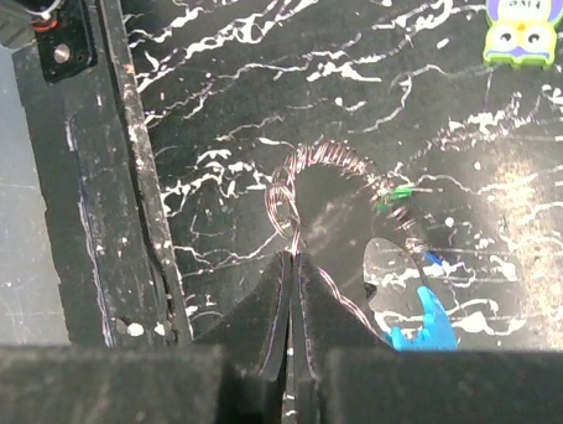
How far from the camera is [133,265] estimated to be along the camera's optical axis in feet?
1.644

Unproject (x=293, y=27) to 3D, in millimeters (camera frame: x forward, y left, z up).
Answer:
(430, -11, 165)

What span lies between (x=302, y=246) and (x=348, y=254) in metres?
0.018

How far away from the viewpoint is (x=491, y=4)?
0.352 metres

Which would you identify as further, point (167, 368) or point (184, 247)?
point (184, 247)

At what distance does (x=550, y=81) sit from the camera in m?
0.353

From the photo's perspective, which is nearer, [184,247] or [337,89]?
[337,89]

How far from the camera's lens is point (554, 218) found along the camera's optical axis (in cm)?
35.3

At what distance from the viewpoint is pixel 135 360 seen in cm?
3.4

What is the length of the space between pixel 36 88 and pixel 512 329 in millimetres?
536

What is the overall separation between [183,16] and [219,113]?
0.348ft

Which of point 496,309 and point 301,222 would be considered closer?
point 301,222

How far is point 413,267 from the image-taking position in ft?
1.284

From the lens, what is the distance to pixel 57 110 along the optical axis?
53.4 centimetres

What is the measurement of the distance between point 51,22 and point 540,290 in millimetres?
545

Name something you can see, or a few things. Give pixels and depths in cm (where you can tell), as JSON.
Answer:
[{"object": "blue clip", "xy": [421, 326]}, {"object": "blue key", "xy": [433, 260], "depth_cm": 38.6}]

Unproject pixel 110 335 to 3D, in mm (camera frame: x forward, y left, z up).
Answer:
(506, 175, -126)

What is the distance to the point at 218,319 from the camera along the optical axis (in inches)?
18.09
